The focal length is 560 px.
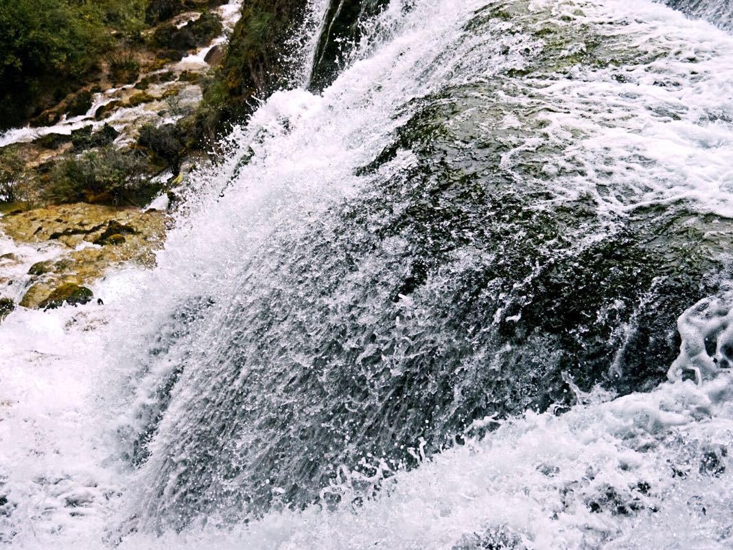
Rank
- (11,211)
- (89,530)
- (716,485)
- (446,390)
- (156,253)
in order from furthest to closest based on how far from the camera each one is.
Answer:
(11,211) > (156,253) > (89,530) > (446,390) > (716,485)

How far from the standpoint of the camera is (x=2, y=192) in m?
10.3

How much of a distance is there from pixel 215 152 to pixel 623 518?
8879 millimetres

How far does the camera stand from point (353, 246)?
12.5 ft

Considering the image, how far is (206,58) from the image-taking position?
1562 centimetres

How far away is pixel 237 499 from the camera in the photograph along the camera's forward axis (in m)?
3.75

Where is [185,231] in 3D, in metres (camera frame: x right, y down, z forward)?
(-2.24, -0.54, 6.98)

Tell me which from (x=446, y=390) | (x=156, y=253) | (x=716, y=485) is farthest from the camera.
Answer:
(x=156, y=253)

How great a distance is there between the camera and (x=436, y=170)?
386cm

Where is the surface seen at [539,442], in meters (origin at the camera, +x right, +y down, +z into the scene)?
(0.81, 0.78, 2.63)

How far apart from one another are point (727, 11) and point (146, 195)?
897cm

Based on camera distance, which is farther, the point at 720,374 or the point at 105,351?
the point at 105,351

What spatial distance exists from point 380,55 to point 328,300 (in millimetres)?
3694

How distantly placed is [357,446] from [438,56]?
12.2ft

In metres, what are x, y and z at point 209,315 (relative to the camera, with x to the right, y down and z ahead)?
(-1.36, 0.35, 4.89)

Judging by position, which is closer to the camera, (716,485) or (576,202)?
(716,485)

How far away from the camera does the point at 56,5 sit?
1571 cm

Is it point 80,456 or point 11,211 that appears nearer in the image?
point 80,456

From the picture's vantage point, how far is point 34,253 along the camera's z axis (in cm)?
868

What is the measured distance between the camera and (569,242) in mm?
3189

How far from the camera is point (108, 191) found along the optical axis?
33.2 feet

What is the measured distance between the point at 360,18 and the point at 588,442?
634 centimetres

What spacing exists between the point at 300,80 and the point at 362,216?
4.93 meters
